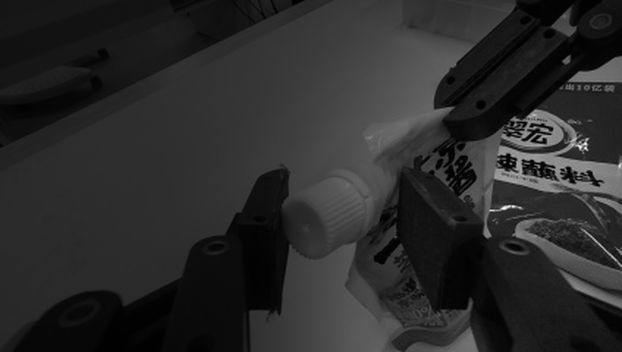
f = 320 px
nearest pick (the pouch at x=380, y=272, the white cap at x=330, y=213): the white cap
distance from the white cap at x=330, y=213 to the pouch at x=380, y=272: 5.3 cm
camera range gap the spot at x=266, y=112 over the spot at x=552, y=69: 26.1 cm
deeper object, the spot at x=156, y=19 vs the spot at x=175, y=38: the spot at x=175, y=38
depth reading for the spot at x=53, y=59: 113.0 cm
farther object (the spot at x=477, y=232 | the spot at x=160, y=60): the spot at x=160, y=60
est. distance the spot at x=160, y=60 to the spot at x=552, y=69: 200.8 cm
